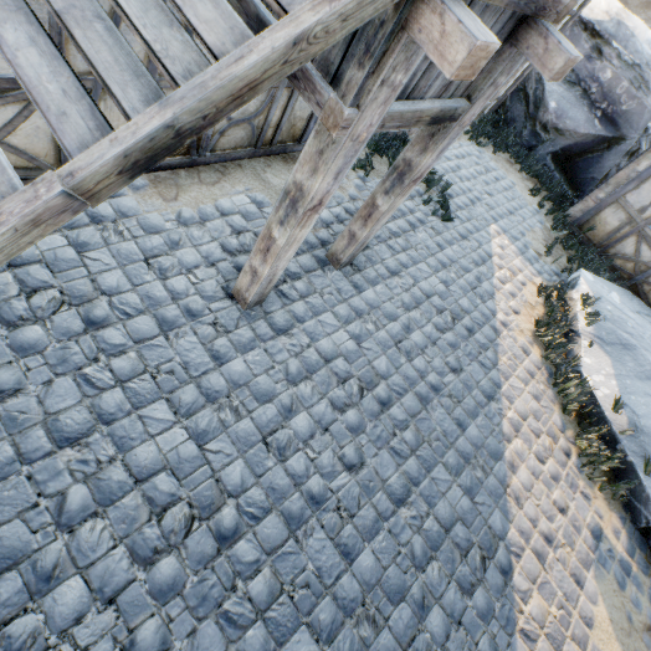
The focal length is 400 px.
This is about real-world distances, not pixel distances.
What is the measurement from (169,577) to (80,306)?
7.15 ft

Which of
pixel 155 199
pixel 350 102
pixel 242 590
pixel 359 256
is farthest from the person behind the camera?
pixel 359 256

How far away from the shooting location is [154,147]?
1.57 metres

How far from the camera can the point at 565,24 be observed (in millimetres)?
7503

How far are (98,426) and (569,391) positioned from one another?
573 centimetres

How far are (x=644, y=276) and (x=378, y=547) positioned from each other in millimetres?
8036

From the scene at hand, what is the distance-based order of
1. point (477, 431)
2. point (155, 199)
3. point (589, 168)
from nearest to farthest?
point (155, 199) → point (477, 431) → point (589, 168)

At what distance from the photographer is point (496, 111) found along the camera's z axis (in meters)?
9.89

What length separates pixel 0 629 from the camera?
7.42 ft

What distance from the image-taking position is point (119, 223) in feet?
12.5

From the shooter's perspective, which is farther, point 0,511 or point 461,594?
point 461,594

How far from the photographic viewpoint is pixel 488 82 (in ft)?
9.69

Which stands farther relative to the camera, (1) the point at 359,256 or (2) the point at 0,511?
(1) the point at 359,256

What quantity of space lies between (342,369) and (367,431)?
676 millimetres

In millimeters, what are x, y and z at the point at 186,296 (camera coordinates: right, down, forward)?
(-1311, -279, 3764)

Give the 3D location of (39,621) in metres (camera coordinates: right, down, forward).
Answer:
(-1.68, 1.74, 2.34)

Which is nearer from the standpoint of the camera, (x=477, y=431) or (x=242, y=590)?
(x=242, y=590)

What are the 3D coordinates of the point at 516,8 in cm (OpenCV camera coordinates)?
(112, -186, 231)

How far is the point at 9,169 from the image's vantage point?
160cm

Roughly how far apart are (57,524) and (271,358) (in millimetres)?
2011

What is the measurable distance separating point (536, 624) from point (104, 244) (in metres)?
5.41

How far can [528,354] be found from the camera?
19.1ft

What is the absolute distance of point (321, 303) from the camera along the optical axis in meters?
4.48
